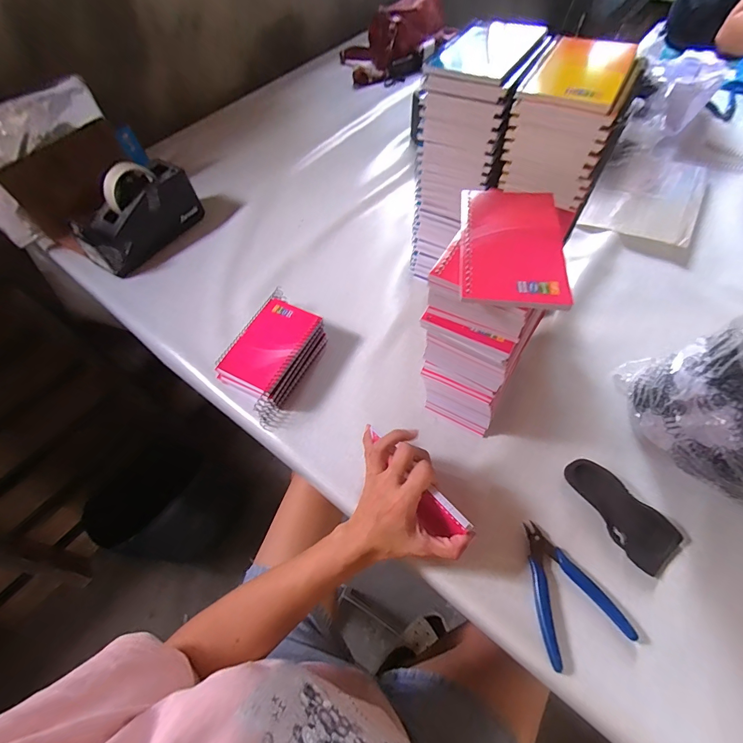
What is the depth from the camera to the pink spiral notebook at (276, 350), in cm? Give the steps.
Opposite edges: (301, 308), (242, 390)
Actual size parallel to the image plane: about 13.6 cm
Apparent size = sqrt((301 - 242)^2 + (390 - 308)^2) = 101 px
Focal length: about 370 px
Depth = focal length * actual size / apparent size = 370 * 13.6 / 101 = 49.8 cm
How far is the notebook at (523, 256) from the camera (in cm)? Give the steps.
Opposite edges: (518, 193), (518, 306)
Actual size parallel to the image plane: about 9.3 cm
Apparent size = 306 - 193 = 113 px
Depth = focal length * actual size / apparent size = 370 * 9.3 / 113 = 30.5 cm
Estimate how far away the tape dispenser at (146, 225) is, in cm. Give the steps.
Opposite edges: (83, 250), (185, 171)
Actual size parallel to the image plane: about 21.5 cm
Apparent size = sqrt((185 - 83)^2 + (250 - 171)^2) = 129 px
Depth = focal length * actual size / apparent size = 370 * 21.5 / 129 = 61.7 cm
